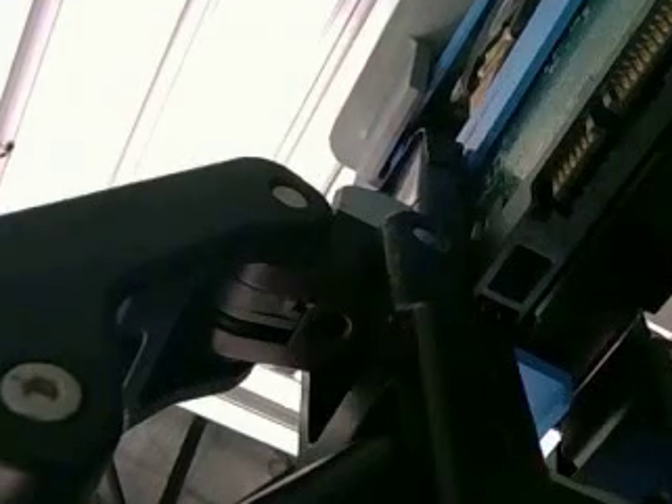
1. The spot at pixel (587,431) closer than the spot at pixel (57,289)? (Y/N)
N.
2. Using depth, how far is the spot at pixel (587,431) from the spot at pixel (57,289)?
Approximately 75 millimetres.
3. Can you tell how far the spot at pixel (545,208) is from the camera?
Approximately 107 millimetres.
4. Tell me the distance from the camera to the spot at pixel (495,346).
Approximately 96 millimetres.
5. Distance from camera to the spot at pixel (38,249): does it exceed 200 millimetres? (Y/N)
N.
